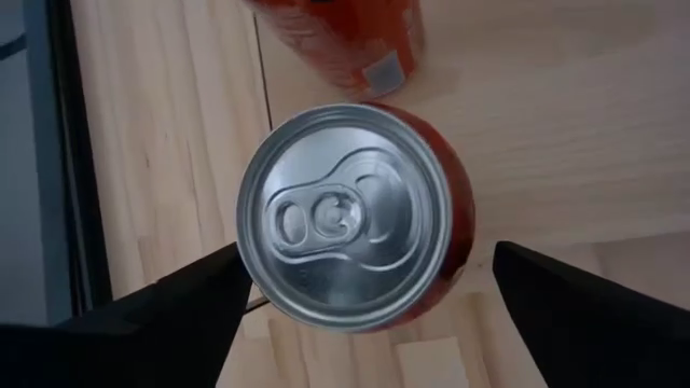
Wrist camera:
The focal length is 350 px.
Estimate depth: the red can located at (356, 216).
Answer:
85 millimetres.
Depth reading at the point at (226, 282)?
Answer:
85 millimetres.
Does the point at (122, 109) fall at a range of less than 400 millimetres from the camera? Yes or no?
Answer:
Yes.
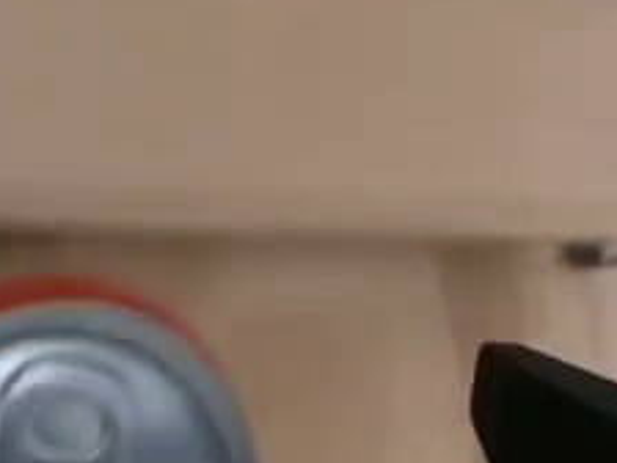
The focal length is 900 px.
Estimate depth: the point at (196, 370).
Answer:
123 millimetres.
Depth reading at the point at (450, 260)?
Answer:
279 millimetres.
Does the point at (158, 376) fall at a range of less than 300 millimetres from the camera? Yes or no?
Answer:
Yes.
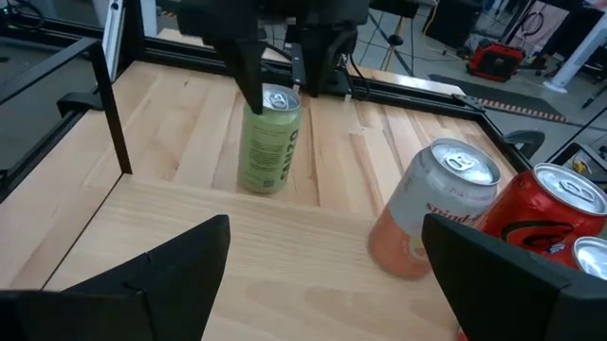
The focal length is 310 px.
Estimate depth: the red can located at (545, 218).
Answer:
222 millimetres.
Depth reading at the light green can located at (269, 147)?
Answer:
332 millimetres.
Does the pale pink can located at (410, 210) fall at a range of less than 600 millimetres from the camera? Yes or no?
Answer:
Yes.
